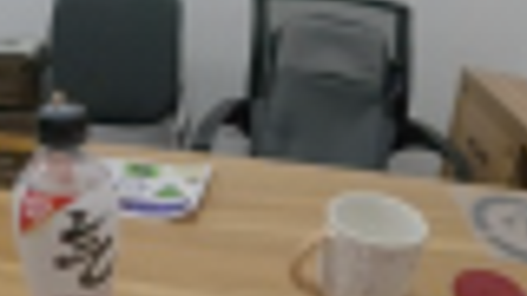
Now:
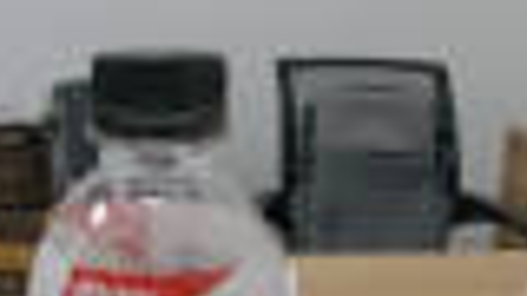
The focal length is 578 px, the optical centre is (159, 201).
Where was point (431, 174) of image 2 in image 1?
[379, 102]
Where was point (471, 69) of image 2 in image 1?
[444, 9]
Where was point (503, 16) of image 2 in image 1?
out of view
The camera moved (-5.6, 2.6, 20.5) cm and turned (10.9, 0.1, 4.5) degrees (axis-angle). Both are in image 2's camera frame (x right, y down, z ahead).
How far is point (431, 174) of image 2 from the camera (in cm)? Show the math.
Match in image 1: (379, 102)
Lens distortion: too large to triangulate
Depth by eye ~ 108.4 cm
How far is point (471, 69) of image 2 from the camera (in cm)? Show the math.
Match in image 1: (444, 9)
Lens distortion: too large to triangulate
Depth by eye ~ 152.9 cm
